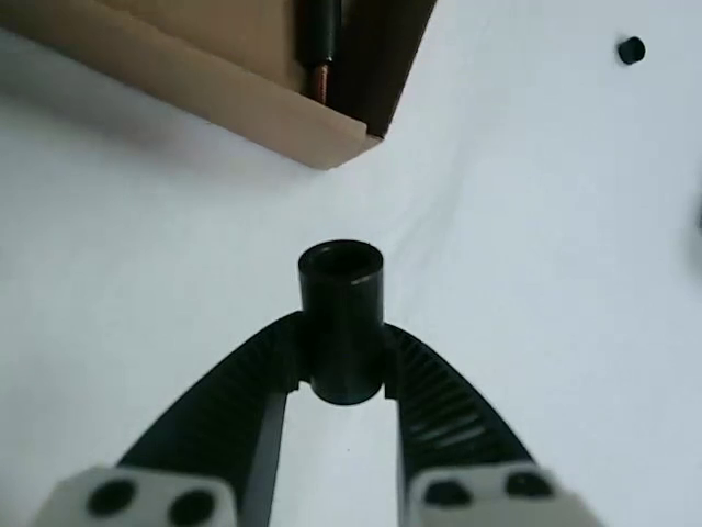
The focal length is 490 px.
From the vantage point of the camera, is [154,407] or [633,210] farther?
[633,210]

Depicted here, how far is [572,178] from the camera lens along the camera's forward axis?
30.4 centimetres

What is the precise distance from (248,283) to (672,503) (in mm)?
308

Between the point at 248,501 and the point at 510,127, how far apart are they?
0.867 feet

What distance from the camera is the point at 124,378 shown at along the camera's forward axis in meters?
0.223

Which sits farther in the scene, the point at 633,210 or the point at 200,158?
the point at 633,210

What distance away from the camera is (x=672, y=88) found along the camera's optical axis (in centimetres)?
33.3

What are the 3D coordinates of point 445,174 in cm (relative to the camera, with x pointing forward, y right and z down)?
(27.6, 4.7, -5.0)

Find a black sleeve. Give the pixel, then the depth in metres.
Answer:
[341,307], 0.113 metres

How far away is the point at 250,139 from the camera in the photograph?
0.241 meters

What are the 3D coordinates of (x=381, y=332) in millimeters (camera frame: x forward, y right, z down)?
(124, 5, 17)

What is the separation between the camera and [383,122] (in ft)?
0.668

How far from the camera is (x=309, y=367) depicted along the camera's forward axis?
128mm

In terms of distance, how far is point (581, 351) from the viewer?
30.2cm

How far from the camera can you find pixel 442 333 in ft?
0.895

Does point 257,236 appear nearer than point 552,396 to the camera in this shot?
Yes

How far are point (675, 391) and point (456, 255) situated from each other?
183 mm

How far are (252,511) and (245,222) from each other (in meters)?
0.176
